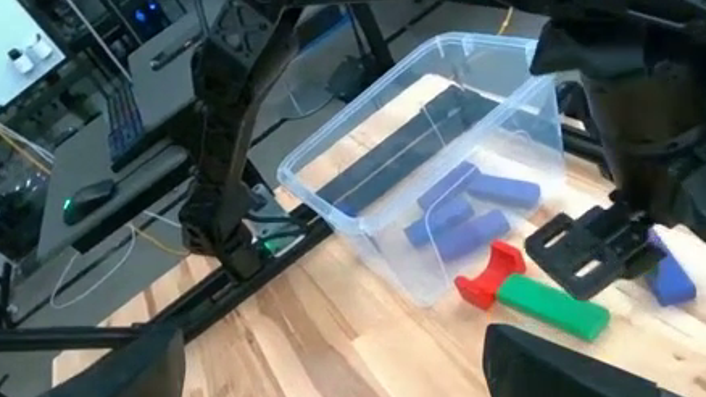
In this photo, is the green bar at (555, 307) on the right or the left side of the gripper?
right

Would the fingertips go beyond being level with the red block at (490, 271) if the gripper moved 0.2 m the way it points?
nope

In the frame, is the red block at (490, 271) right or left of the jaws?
right

